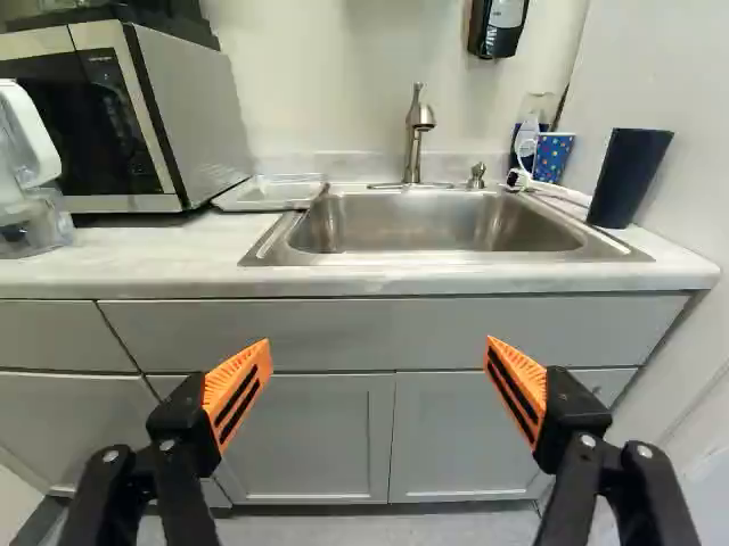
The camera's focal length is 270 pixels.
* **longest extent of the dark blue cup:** 16.6 centimetres
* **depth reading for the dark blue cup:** 46.8 centimetres
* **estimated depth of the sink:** 80.9 centimetres
